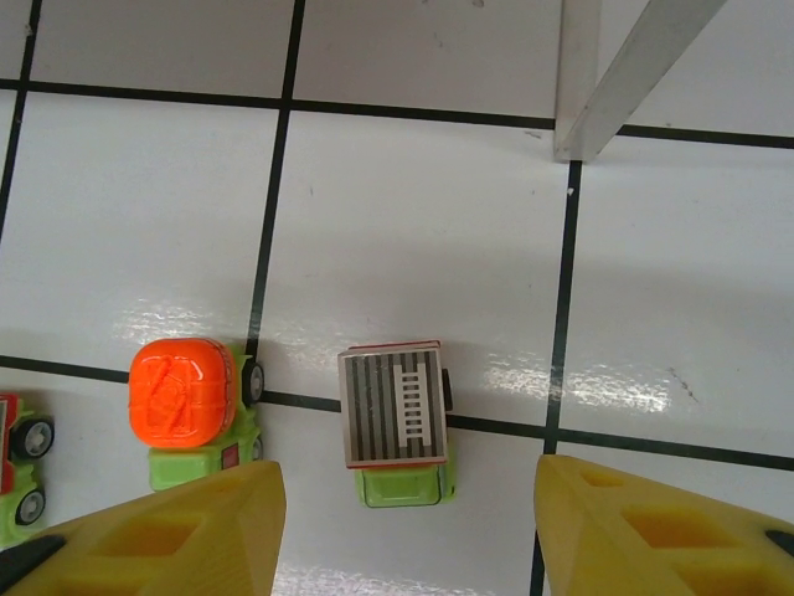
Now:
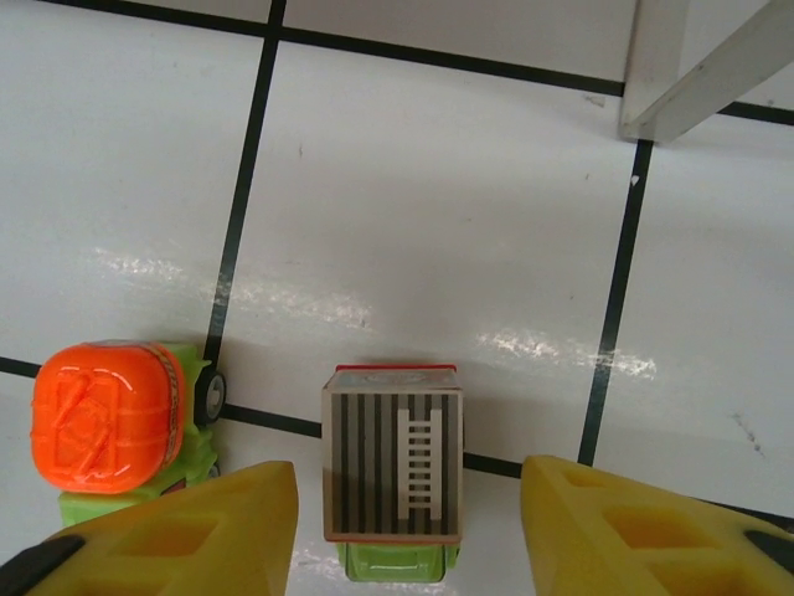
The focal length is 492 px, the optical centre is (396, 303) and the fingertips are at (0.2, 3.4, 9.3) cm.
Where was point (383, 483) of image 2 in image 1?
[386, 421]
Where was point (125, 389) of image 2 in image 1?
[195, 368]
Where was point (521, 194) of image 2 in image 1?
[482, 209]
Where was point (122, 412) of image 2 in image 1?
[194, 384]
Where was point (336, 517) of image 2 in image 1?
[354, 449]
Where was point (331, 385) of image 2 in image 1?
[344, 353]
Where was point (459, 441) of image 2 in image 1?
[440, 384]
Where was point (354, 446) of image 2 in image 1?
[363, 395]
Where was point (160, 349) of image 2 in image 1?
[217, 342]
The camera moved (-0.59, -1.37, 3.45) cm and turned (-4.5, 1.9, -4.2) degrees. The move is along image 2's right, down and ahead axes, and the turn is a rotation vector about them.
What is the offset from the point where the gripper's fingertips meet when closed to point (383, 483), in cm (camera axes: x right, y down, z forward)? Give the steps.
Same point in image 1: (386, 421)
Lens distortion: small
Without the rotation = (386, 421) rotated by (4.5, -1.9, 4.2) degrees = (363, 379)
Shift in y = 379 - 483 = -104 px
Pixels from centre = 379 - 303 = 76 px
Depth = (focal length * move down - pixels from centre * move ahead) / shift = (492 * (-1.37) - 76 * 3.45) / (-104) = (-674.04 - 262.2) / (-104) = -936.24 / (-104) = 9.0 cm
Right of the camera = (x - centre x) * depth / focal length = (383 - 396) * 9.0 / 492 = -0.2 cm
Down from the camera = (y - centre y) * depth / focal length = (483 - 303) * 9.0 / 492 = 3.3 cm
Offset = (right, down, depth) - fingertips = (-0.2, 3.3, 9.0) - (0.2, 3.4, 9.3) = (-0.4, -0.1, -0.3) cm
Would the fingertips close on that exact spot? yes
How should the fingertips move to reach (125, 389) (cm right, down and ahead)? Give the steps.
Same point in image 1: (195, 368)
Lens distortion: small
Without the rotation = (195, 368) rotated by (4.5, -1.9, 4.2) degrees = (174, 314)
Shift in y = 314 - 389 = -75 px
Pixels from centre = 314 - 303 = 11 px
Depth = (focal length * move down - pixels from centre * move ahead) / shift = (492 * (-1.37) - 11 * 3.45) / (-75) = (-674.04 - 37.95) / (-75) = -711.99 / (-75) = 9.5 cm
Right of the camera = (x - centre x) * depth / focal length = (125 - 396) * 9.5 / 492 = -5.2 cm
Down from the camera = (y - centre y) * depth / focal length = (389 - 303) * 9.5 / 492 = 1.7 cm
Offset = (right, down, depth) - fingertips = (-5.2, 1.7, 9.5) - (0.2, 3.4, 9.3) = (-5.4, -1.7, 0.2) cm
Would the fingertips close on that exact spot? no
